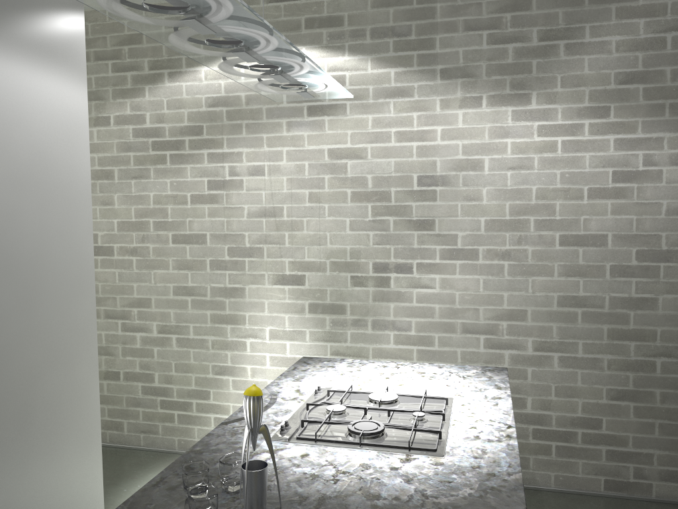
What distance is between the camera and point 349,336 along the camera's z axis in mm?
3665

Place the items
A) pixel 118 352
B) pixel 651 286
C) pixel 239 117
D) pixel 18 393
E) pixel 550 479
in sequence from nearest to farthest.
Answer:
1. pixel 18 393
2. pixel 651 286
3. pixel 550 479
4. pixel 239 117
5. pixel 118 352

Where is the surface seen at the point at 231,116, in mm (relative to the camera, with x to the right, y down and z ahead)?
(-686, -876, 3744)

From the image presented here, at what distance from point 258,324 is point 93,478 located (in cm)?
134

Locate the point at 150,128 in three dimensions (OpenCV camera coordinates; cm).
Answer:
(-125, -83, 389)

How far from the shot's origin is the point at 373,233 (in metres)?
3.58

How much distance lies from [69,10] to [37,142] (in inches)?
25.4

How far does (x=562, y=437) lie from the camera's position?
11.2ft

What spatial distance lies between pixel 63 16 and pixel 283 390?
6.20ft

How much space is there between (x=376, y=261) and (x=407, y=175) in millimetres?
552

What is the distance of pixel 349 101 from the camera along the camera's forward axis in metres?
3.55

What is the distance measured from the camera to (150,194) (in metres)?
3.92

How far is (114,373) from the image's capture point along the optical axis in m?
4.10

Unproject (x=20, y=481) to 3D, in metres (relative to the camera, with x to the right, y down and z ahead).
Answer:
(-1.28, 0.91, 2.36)

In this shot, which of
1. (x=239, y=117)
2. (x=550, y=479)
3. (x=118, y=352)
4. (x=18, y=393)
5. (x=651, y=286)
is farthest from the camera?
(x=118, y=352)

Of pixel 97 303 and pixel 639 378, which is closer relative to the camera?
pixel 639 378

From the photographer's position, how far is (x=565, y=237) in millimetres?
3316

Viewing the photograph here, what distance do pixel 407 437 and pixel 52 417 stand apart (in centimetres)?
167

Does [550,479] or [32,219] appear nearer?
[32,219]

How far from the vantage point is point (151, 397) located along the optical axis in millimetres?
4038

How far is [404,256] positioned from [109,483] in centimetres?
226

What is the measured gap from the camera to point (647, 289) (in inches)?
127
